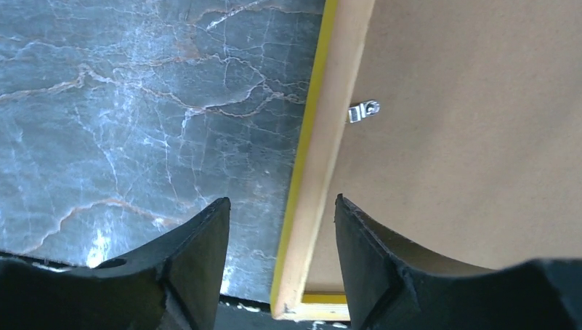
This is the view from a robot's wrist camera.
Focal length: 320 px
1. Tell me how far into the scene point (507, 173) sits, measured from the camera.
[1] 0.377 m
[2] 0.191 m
[2]
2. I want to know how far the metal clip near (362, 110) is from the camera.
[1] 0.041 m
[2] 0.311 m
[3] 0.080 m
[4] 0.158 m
[4]
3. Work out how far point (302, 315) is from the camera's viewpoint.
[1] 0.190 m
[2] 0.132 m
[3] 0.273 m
[1]
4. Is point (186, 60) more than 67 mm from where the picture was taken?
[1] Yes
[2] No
[1]
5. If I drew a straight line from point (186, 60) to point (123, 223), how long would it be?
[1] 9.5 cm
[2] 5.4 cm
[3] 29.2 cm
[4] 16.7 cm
[1]
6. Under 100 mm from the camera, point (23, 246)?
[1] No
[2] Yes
[1]
